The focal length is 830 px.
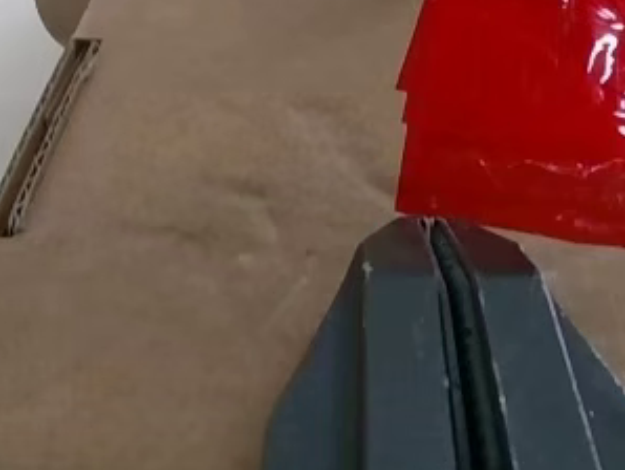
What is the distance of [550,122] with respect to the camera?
114 mm

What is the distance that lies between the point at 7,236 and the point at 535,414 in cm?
7.8

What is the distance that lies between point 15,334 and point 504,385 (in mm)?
64

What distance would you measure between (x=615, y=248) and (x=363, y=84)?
0.043m

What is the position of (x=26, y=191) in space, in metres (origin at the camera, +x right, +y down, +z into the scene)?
(-0.039, -0.006, 0.116)

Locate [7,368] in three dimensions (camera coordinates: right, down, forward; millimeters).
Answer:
(-36, 16, 101)

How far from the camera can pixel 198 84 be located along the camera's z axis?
125mm

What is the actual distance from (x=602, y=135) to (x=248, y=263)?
0.052m

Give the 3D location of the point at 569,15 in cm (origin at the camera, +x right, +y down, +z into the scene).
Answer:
(4.0, -3.4, 12.4)

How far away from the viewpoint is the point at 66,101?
125mm

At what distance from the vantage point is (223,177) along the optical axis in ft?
0.381

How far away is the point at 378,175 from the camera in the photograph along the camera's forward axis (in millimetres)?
114

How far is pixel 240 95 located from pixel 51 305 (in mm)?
41

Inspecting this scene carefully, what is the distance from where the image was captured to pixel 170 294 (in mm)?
106

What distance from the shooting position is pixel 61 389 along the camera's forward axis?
0.099m

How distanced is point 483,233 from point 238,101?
4.9 cm

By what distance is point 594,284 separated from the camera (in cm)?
10.3

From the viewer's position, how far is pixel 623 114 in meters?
0.114
